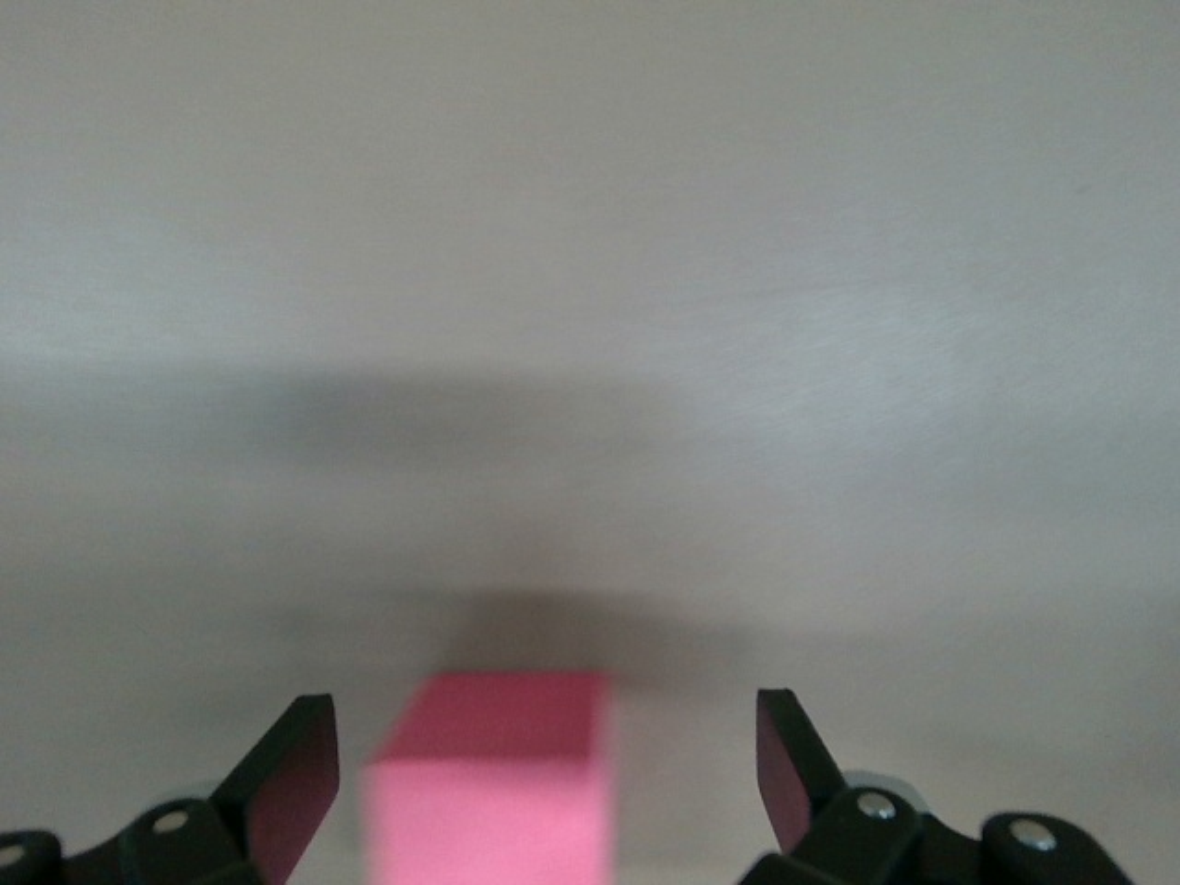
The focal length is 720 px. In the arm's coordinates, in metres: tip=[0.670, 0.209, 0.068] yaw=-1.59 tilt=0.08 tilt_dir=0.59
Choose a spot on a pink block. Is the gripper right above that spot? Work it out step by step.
Pink block: pixel (489, 788)
Going straight down, the gripper lands at: (570, 615)
Gap right in the image ≈ -0.017 m
Gap up in the image ≈ -0.028 m
Image right, in the arm's axes = (cos(yaw), sin(yaw)) = (cos(-1.59), sin(-1.59)) = (-0.019, -1.000)
Image up, in the arm's axes = (-sin(yaw), cos(yaw)) = (1.000, -0.019)
Move = gap right × image right + gap up × image up = -0.017 × (-0.019, -1.000) + (-0.028) × (1.000, -0.019) = (-0.028, 0.018) m
Target = tip + move = (0.670, 0.209) + (-0.028, 0.018) = (0.642, 0.227) m
Length of the move = √((-0.028)² + 0.018²) = 0.033 m
Lined up (within 0.02 m)? 0.033 ≥ 0.02, so no
